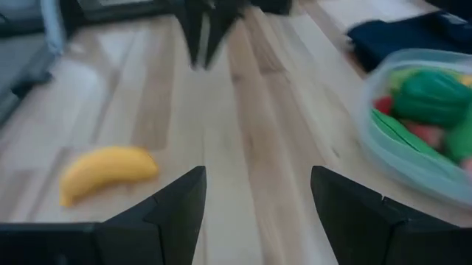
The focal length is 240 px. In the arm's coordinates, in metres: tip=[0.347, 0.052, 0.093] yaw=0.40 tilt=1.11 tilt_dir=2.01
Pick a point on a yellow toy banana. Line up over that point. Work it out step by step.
Yellow toy banana: pixel (112, 165)
Spot straight below the gripper: (260, 252)
Gap right in the image: about -0.137 m
Gap up in the image: about 0.073 m
Image right, in the arm's axes = (cos(yaw), sin(yaw)) = (cos(0.40), sin(0.40)) = (0.921, 0.389)
Image up, in the arm's axes = (-sin(yaw), cos(yaw)) = (-0.389, 0.921)
Move = gap right * image right + gap up * image up = -0.137 * (0.921, 0.389) + 0.073 * (-0.389, 0.921) = (-0.155, 0.014) m
New position = tip + move = (0.347, 0.052) + (-0.155, 0.014) = (0.192, 0.066) m
Distance to move = sqrt((-0.155)^2 + 0.014^2) = 0.156 m
Lined up to begin with (within 0.02 m)? 0.156 >= 0.02, so no
